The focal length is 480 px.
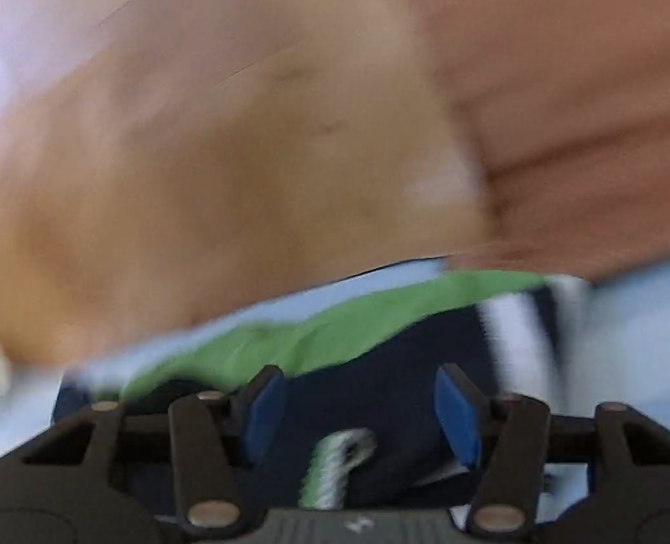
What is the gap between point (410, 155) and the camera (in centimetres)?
33.8

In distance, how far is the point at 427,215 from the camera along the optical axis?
35.0 centimetres

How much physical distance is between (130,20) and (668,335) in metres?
0.498

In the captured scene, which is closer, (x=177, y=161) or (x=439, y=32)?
(x=439, y=32)

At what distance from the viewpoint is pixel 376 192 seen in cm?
35.8

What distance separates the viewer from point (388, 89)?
325 mm

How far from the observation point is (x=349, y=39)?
318mm

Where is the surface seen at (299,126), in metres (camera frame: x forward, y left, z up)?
(0.356, 0.027, 0.110)

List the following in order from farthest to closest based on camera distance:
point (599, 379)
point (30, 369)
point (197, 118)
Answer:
point (30, 369) → point (197, 118) → point (599, 379)

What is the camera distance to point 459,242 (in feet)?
1.137

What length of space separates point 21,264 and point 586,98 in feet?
1.990

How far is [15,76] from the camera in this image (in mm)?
405

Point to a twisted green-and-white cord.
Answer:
(335, 467)

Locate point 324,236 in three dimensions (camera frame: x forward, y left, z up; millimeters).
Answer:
(386, 8, 28)

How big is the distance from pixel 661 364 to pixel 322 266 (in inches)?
10.62

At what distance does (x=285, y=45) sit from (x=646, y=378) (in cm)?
34.6

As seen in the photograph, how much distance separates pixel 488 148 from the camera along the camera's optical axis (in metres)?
0.314

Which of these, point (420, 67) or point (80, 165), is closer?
point (420, 67)
